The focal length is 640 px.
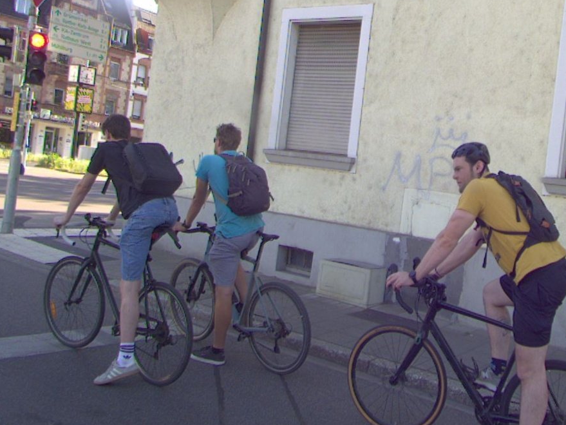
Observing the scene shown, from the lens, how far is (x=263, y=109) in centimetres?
917

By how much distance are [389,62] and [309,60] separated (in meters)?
1.44

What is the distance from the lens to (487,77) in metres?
6.92

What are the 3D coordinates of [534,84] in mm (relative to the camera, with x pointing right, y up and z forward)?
(2731, 1344, 6535)

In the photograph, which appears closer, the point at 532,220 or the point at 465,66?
the point at 532,220

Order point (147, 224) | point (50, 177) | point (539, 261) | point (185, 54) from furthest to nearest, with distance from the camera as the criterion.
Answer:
point (50, 177) > point (185, 54) > point (147, 224) > point (539, 261)

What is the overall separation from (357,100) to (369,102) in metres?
0.18

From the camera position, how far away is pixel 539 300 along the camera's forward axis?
3.33 meters

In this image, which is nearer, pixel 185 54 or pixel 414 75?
pixel 414 75

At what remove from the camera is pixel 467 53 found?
7.07 metres

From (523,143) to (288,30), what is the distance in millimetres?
3796

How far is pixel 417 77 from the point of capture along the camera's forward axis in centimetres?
754

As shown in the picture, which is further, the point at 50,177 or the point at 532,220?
the point at 50,177

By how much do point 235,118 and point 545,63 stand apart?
15.2ft

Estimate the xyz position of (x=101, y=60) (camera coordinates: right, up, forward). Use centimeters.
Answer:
(-309, 255, 1172)

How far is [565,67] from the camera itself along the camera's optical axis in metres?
6.31

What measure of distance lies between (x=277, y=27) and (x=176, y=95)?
7.28ft

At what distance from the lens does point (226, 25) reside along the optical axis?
9.68 meters

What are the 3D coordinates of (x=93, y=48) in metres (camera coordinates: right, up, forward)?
(-3.20, 2.73, 11.59)

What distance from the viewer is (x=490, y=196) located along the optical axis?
351 cm

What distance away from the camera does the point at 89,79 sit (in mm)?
35641

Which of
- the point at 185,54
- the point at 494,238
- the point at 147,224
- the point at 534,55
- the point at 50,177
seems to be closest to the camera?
the point at 494,238

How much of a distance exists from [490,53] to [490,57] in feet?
0.18
